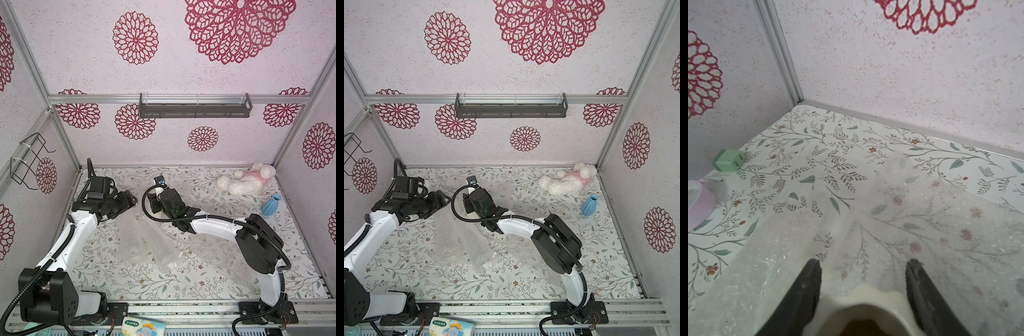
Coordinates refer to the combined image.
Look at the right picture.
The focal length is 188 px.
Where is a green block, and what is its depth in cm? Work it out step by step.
Pixel: (729, 159)
Edge pixels: (728, 149), (728, 171)
Apparent size = 171 - 149 = 22 px
Physical size ~ 4.5 cm
Distance = focal length * physical size / apparent size = 188 * 4.5 / 22 = 38.5 cm
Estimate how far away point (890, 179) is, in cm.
34.5
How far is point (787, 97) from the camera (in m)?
0.605
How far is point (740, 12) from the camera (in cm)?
43.2
